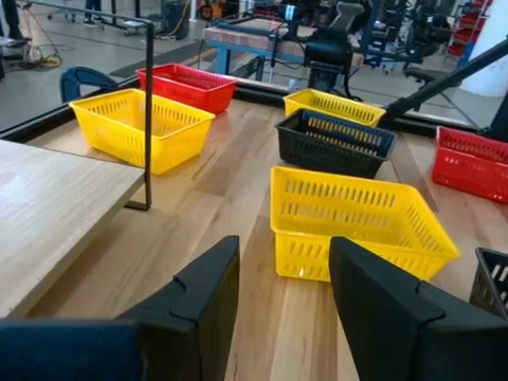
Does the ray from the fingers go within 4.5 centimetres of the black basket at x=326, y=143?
No.
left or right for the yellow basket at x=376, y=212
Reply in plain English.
To reach the yellow basket at x=376, y=212, the hand has to go right.
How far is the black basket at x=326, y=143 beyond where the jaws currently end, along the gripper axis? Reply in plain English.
For the fingertips to be even with the black basket at x=326, y=143, the arm must advance 33.9 centimetres.
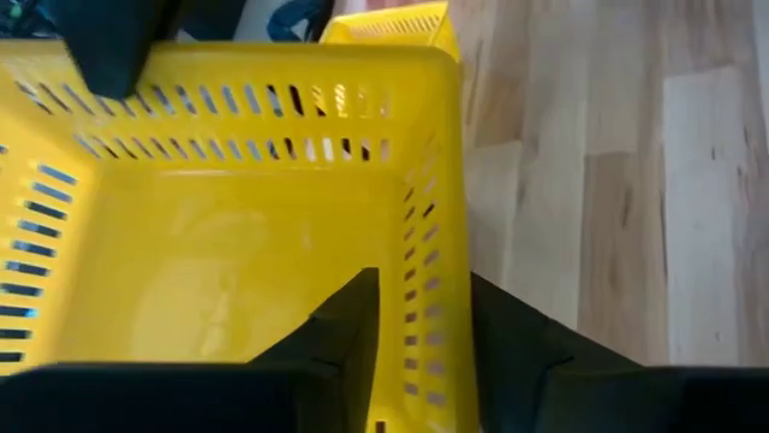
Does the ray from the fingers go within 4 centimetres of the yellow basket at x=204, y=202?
No.
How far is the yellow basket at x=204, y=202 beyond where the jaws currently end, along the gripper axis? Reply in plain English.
For the fingertips to be even with the yellow basket at x=204, y=202, the arm must advance 5.3 centimetres.
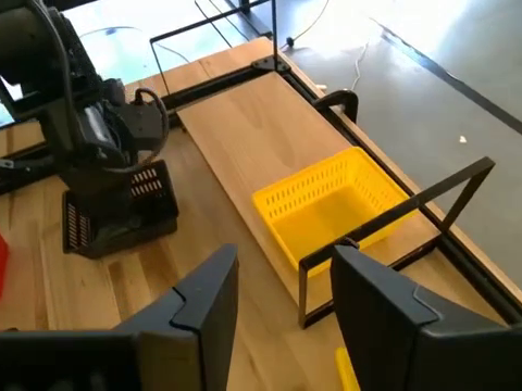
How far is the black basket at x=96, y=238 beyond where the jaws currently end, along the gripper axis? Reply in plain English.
For the fingertips to be even with the black basket at x=96, y=238, the arm must advance 33.5 centimetres.
